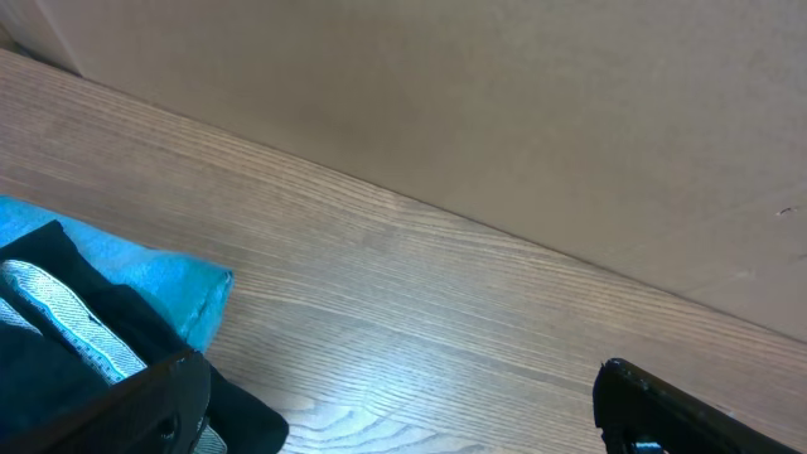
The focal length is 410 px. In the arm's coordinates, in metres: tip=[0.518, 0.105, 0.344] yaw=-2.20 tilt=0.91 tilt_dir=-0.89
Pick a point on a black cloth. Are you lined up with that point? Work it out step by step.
Black cloth: pixel (250, 426)
Spot straight below the gripper: (292, 397)
Offset right in the picture ≈ -0.035 m
Offset up in the picture ≈ -0.023 m
Picture right, in the arm's axes = (cos(yaw), sin(yaw)) = (cos(-2.20), sin(-2.20)) = (-0.589, -0.808)
Picture up, in the arm's axes = (-sin(yaw), cos(yaw)) = (0.808, -0.589)
Move = offset right * picture right + offset up * picture up = -0.035 * (-0.589, -0.808) + (-0.023) * (0.808, -0.589) = (0.002, 0.042) m
Target = tip + move = (0.518, 0.105) + (0.002, 0.042) = (0.520, 0.147) m
Distance to move = sqrt(0.002^2 + 0.042^2) = 0.042 m
Lined up (within 0.02 m)? 0.042 >= 0.02, so no
